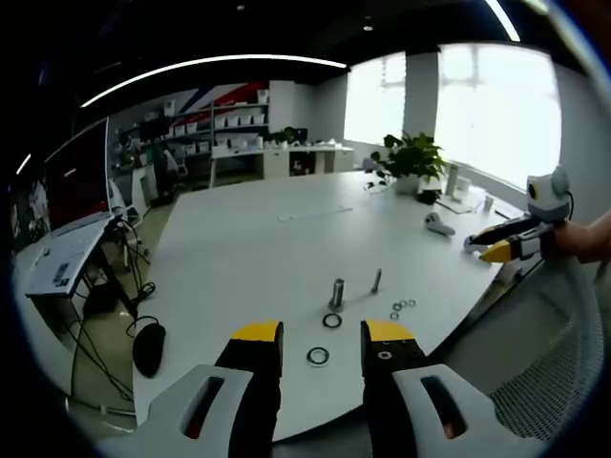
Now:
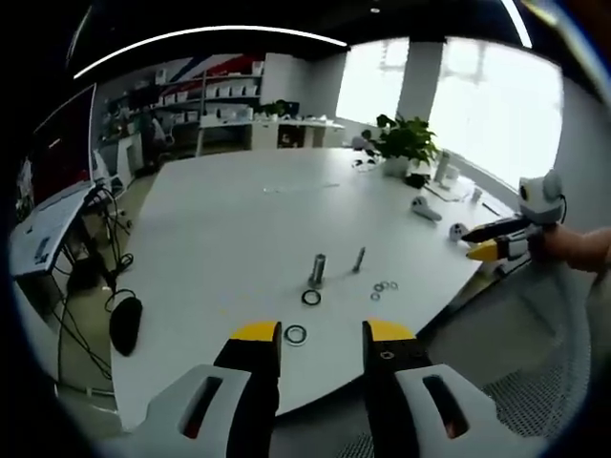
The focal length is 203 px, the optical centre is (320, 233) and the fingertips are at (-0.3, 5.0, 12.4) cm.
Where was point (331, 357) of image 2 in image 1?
[353, 376]
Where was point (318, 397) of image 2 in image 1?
[339, 413]
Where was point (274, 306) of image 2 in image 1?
[295, 329]
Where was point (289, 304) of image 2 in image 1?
[310, 328]
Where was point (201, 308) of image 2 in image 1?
[224, 333]
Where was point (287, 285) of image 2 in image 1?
[308, 310]
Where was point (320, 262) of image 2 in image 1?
[339, 287]
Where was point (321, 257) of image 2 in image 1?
[339, 281]
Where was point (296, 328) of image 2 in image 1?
[319, 350]
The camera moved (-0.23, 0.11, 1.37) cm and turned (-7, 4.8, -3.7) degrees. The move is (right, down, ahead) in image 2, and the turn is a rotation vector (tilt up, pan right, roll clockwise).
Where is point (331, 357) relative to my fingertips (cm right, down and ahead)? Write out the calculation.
Match in image 1: (353, 376)
Lens distortion: too large to triangulate
Estimated depth: about 25.8 cm
Right of the camera: about 1.7 cm
Down from the camera: about 18.3 cm
From the fingertips = (right, down, depth) - fingertips = (1.7, 18.3, 25.8) - (-0.3, 5.0, 12.4) = (2.0, 13.3, 13.4) cm
Would the fingertips close on that exact spot? no
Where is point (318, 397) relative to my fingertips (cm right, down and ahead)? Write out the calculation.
Match in image 1: (339, 413)
Lens distortion: too large to triangulate
Estimated depth: about 20.3 cm
Right of the camera: about -0.2 cm
Down from the camera: about 21.8 cm
From the fingertips = (right, down, depth) - fingertips = (-0.2, 21.8, 20.3) - (-0.3, 5.0, 12.4) = (0.1, 16.8, 7.9) cm
Would the fingertips close on that exact spot? no
